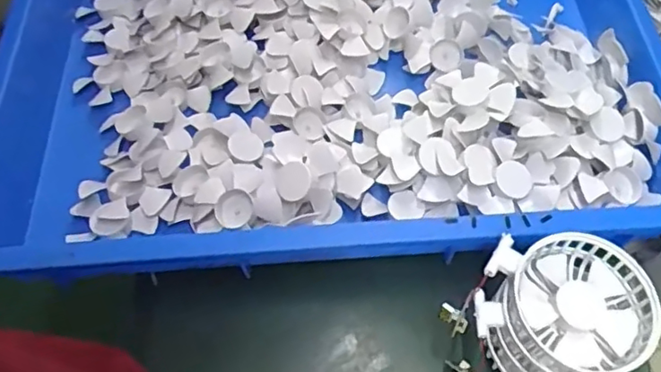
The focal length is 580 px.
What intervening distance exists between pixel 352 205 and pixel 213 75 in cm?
17.9

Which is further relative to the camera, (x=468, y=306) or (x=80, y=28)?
(x=80, y=28)

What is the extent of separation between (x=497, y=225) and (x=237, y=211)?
206mm

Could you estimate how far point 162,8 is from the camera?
55.9cm

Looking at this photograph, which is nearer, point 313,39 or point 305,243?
point 305,243

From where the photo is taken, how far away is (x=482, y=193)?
0.466m

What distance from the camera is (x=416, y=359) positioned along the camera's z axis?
44.8 centimetres

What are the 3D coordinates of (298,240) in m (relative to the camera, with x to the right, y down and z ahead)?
(-0.022, 0.038, 0.413)

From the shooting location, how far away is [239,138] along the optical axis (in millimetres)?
512

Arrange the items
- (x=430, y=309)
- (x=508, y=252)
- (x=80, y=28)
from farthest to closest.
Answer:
(x=80, y=28)
(x=430, y=309)
(x=508, y=252)

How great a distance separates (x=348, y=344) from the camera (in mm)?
453

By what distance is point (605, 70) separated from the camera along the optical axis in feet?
1.742

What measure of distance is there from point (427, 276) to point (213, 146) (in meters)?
0.214

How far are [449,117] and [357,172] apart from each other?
0.095 m

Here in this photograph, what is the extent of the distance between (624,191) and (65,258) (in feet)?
1.401

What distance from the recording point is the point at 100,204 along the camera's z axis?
496 mm

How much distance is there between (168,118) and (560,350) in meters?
0.366

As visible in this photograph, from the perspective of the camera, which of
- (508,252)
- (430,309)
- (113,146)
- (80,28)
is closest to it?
(508,252)

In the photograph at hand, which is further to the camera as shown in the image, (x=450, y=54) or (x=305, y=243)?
(x=450, y=54)

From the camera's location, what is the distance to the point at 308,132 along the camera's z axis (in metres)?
0.522

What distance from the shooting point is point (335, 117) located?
1.714ft

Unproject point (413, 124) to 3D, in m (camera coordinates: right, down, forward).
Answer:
(0.071, -0.052, 0.488)

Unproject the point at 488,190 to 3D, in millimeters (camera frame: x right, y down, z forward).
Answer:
(127, 3, 464)
